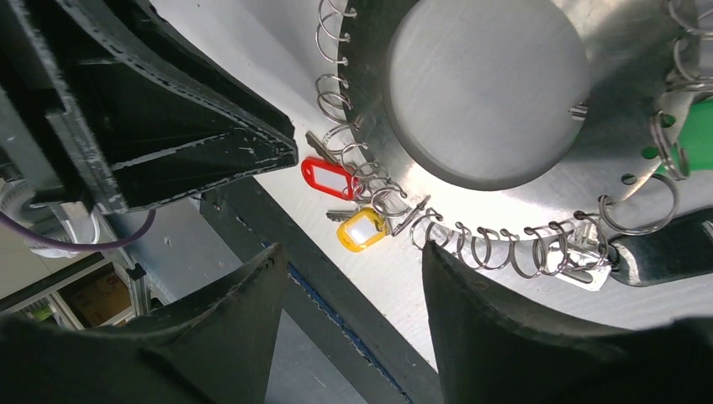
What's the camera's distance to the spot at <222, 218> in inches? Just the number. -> 14.3
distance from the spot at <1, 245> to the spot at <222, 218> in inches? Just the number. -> 93.4
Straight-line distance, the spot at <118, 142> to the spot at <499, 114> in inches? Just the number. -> 5.9
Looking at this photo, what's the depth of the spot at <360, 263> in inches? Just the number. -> 10.2
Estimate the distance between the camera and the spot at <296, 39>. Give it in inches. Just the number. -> 7.9
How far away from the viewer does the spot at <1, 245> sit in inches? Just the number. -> 75.9
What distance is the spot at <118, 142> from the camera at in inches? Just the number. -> 5.2
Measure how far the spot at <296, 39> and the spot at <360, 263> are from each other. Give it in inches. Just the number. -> 5.9
